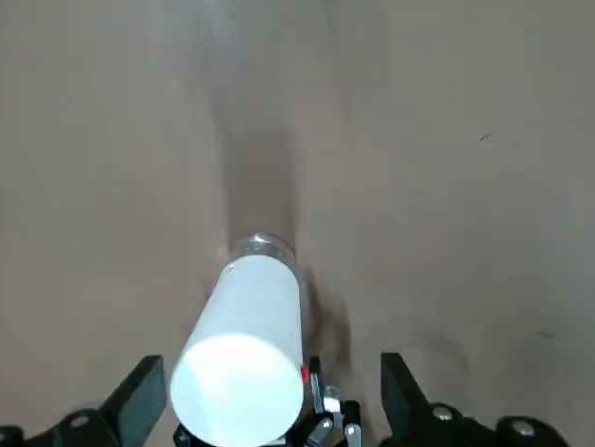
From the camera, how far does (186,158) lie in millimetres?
315

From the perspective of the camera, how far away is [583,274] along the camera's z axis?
350 mm

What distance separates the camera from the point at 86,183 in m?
0.317

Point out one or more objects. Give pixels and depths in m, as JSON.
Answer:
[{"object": "lid", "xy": [243, 377], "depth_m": 0.157}]

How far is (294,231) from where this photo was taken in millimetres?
332

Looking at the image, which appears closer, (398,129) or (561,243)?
(398,129)

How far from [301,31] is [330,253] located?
0.188 meters

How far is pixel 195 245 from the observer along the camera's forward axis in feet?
1.091

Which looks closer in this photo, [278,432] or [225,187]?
[278,432]

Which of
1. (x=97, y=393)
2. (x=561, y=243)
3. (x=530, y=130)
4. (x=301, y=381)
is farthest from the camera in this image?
(x=97, y=393)

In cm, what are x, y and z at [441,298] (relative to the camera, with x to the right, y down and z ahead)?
(13.7, 7.2, 35.1)

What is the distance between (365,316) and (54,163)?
309 millimetres

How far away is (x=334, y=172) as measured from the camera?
1.054 feet

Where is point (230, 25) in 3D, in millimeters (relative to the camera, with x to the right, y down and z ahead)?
(-53, -157, 291)

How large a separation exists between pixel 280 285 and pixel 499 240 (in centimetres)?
23.0

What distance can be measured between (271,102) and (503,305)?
11.37 inches

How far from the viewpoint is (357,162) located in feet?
1.049

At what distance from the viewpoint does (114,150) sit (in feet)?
1.021
